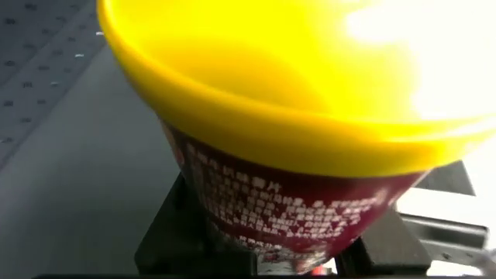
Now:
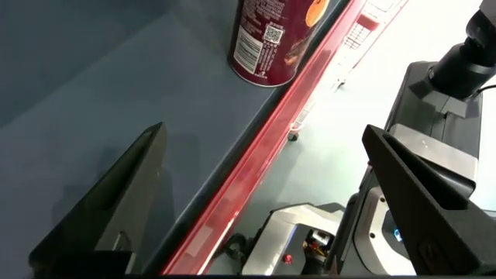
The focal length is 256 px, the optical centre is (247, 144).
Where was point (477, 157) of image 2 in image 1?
[475, 195]
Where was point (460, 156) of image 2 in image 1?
[461, 201]
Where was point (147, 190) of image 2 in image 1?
on the gripper
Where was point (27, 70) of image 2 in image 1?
out of view
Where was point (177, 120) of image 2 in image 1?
out of view
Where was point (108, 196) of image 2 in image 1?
on the gripper
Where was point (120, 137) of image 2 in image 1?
out of view
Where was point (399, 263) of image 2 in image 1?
out of view
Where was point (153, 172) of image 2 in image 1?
on the gripper
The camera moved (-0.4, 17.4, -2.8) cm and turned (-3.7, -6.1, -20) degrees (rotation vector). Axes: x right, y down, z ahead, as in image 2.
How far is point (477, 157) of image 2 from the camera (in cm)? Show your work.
Same point in image 1: (475, 195)
Lens distortion: small
Corrected for the turn = (475, 195) rotated by (3.7, 6.1, 20) degrees = (490, 268)
Disparity in y = 268 - 157 = 111 px
Pixels from centre = 268 - 144 = 124 px
Depth = (focal length * move down - pixels from centre * move ahead) / disparity = (256 * 17.4 - 124 * (-2.8)) / 111 = (4454.4 - (-347.2)) / 111 = 4801.6 / 111 = 43.3 cm
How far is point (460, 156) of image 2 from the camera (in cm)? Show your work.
Same point in image 1: (461, 201)
Lens distortion: small
Corrected for the turn = (461, 201) rotated by (3.7, 6.1, 20) degrees = (472, 268)
Disparity in y = 268 - 156 = 112 px
Pixels from centre = 268 - 144 = 124 px
Depth = (focal length * move down - pixels from centre * move ahead) / disparity = (256 * 17.4 - 124 * (-2.8)) / 112 = (4454.4 - (-347.2)) / 112 = 4801.6 / 112 = 42.9 cm
